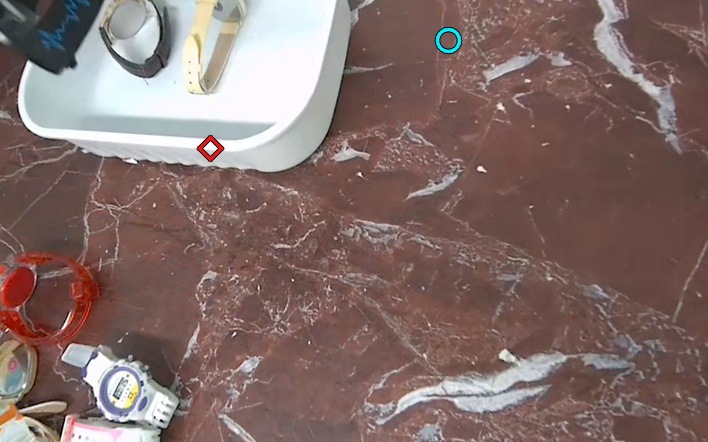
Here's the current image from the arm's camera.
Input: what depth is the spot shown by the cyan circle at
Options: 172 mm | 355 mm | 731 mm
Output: 355 mm
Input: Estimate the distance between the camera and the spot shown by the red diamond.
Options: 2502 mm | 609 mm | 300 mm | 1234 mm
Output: 300 mm
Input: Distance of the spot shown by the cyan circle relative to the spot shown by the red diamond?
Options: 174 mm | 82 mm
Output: 174 mm
